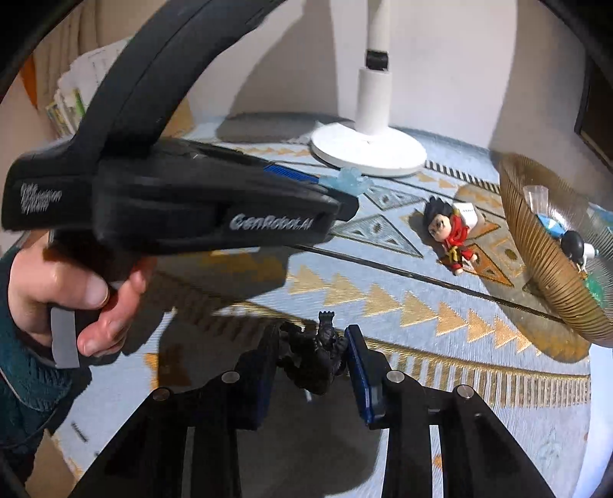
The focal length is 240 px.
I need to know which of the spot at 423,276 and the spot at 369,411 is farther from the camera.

Looking at the spot at 423,276 and the spot at 369,411, the one further back is the spot at 423,276.

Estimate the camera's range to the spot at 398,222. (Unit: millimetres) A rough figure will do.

The z-distance from the camera to the spot at 398,222 is 202 millimetres.

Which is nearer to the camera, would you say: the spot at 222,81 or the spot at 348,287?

Depth-wise, of the spot at 222,81 and the spot at 348,287, the nearer is the spot at 348,287.

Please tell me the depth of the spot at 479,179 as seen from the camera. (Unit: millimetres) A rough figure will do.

The spot at 479,179 lies at roughly 258 millimetres from the camera.

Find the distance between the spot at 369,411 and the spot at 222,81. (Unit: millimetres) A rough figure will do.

The distance from the spot at 369,411 to the spot at 222,81 is 539 millimetres.

